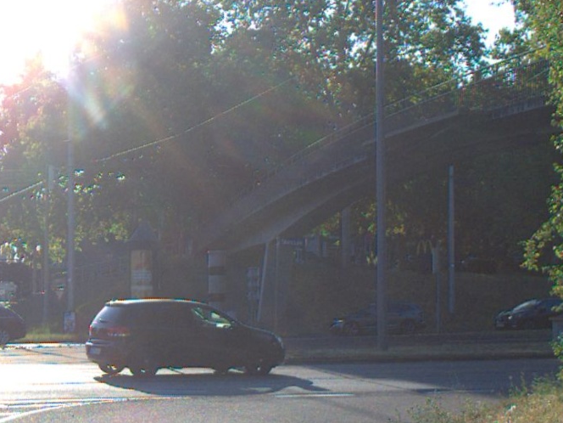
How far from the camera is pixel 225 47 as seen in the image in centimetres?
7854

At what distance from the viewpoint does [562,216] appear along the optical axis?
43.9ft

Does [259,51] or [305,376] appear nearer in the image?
[305,376]

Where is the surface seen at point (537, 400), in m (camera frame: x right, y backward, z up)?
(3.28, -18.23, -2.34)

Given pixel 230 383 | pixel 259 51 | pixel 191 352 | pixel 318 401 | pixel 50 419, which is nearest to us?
pixel 50 419

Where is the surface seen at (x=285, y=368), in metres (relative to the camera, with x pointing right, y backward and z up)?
(0.08, -29.96, -3.24)

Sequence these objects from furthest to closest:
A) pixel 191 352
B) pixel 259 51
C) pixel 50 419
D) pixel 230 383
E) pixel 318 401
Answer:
1. pixel 259 51
2. pixel 191 352
3. pixel 230 383
4. pixel 318 401
5. pixel 50 419

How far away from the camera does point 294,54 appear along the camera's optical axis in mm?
74422

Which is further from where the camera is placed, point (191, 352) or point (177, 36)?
point (177, 36)

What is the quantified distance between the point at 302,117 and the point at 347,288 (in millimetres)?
9641

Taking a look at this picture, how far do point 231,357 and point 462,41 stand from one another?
52074 mm

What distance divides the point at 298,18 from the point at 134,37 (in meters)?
9.40

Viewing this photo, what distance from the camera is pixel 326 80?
74.8m

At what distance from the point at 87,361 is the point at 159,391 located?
3.57 meters

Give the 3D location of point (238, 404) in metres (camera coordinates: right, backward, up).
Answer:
(-0.61, -20.00, -2.68)

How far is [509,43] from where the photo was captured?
82.3 meters

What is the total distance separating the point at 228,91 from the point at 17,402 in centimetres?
5839

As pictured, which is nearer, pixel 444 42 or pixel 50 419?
pixel 50 419

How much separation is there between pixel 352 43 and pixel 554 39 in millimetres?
62809

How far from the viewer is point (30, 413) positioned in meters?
18.2

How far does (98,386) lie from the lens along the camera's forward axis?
2374 centimetres

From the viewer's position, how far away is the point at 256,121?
7471cm

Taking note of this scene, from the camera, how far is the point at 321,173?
2248 inches
